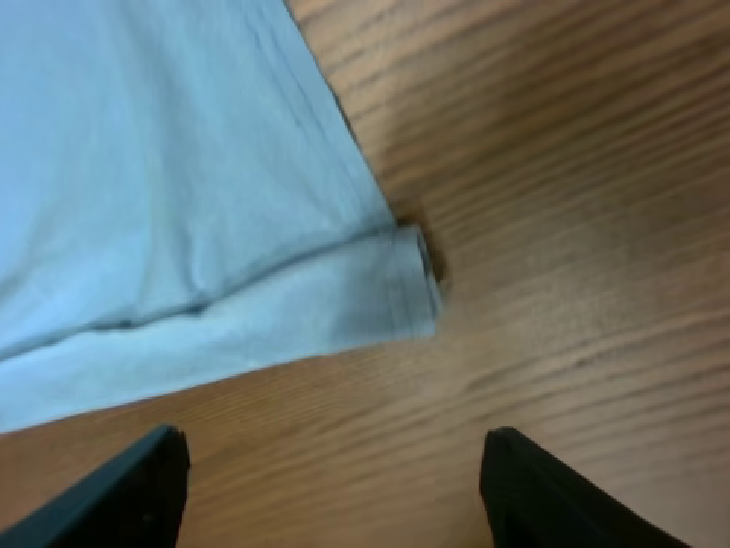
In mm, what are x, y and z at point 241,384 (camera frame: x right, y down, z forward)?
(-63, 56, 249)

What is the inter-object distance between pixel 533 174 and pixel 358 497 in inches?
7.67

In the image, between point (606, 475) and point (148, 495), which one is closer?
point (148, 495)

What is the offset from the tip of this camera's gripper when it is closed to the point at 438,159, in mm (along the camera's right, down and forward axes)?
(33, -76, 86)

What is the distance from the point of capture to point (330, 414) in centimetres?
24.8

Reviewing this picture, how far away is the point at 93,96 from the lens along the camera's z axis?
189mm

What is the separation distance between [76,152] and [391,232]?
0.138 m

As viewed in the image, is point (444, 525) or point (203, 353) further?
point (444, 525)

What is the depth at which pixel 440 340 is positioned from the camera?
0.710 ft

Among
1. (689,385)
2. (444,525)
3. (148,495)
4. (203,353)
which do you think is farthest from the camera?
(444,525)

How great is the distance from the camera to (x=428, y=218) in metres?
0.192

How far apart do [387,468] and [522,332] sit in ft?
0.350

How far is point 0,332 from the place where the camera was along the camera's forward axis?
0.848 ft

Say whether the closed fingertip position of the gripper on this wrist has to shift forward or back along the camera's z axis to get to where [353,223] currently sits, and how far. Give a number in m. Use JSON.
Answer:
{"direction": "forward", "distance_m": 0.102}

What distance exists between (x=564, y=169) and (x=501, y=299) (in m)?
0.056

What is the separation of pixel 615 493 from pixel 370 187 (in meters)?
0.187

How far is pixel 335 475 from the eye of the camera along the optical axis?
0.268 metres

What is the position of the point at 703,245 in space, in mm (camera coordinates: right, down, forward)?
(119, -10, 181)

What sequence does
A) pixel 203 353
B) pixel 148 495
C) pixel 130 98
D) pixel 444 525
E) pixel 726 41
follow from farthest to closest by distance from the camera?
pixel 444 525
pixel 203 353
pixel 130 98
pixel 726 41
pixel 148 495

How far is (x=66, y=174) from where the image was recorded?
0.207 metres

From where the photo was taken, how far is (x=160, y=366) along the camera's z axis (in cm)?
24.7

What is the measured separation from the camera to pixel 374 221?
19.6 centimetres

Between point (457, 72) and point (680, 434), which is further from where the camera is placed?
point (680, 434)

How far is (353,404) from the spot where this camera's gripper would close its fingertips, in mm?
150

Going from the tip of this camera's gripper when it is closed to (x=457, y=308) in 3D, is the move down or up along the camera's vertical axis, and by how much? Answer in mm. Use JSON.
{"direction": "up", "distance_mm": 20}

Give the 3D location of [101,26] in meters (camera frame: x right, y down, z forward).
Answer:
(-0.098, -0.092, 0.176)

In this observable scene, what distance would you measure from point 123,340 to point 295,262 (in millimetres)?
107
